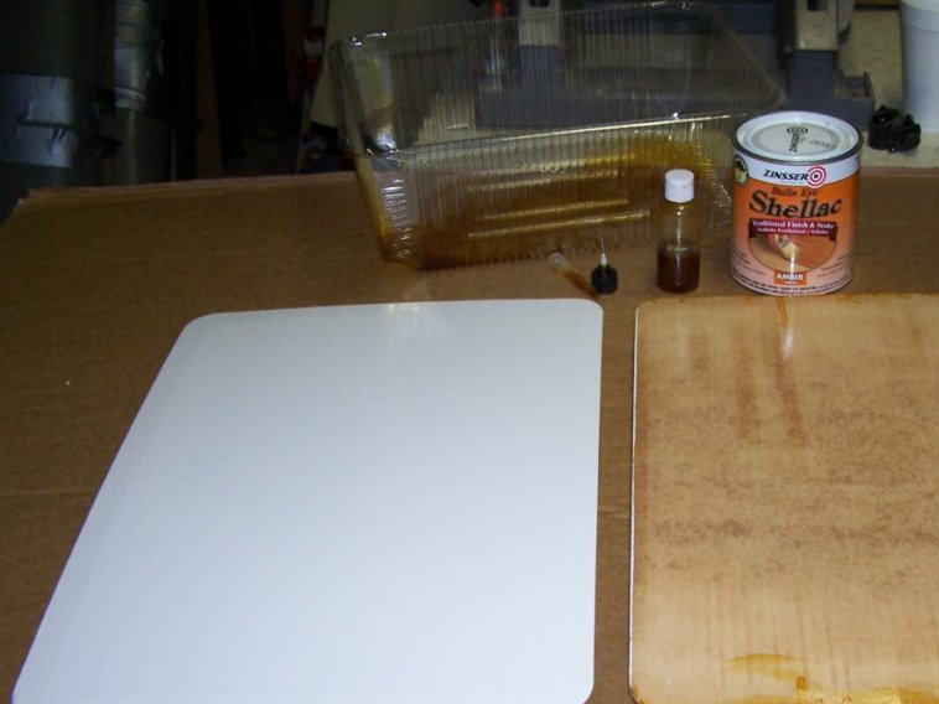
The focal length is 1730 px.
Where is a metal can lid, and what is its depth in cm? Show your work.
Position in the image: (797, 138)
Edge pixels: (736, 136), (859, 139)
Apparent size = sqrt((859 - 736)**2 + (139 - 136)**2) = 123 px
Physical size ~ 9.9 cm
Distance from the camera = focal length * physical size / apparent size = 1730 * 9.9 / 123 = 139.2 cm
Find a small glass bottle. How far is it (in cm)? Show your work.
Position in the image: (678, 234)
Edge pixels: (676, 294), (679, 169)
Apparent size = sqrt((679 - 676)**2 + (294 - 169)**2) = 125 px
Physical size ~ 10.4 cm
Distance from the camera = focal length * physical size / apparent size = 1730 * 10.4 / 125 = 143.9 cm
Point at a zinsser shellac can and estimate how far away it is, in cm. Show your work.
Position in the image: (794, 203)
Edge pixels: (788, 294), (800, 112)
Apparent size = sqrt((800 - 788)**2 + (294 - 112)**2) = 182 px
Physical size ~ 14.6 cm
Distance from the camera = focal length * physical size / apparent size = 1730 * 14.6 / 182 = 138.8 cm
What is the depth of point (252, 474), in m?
1.292
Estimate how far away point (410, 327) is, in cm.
142.4
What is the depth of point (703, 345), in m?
1.369
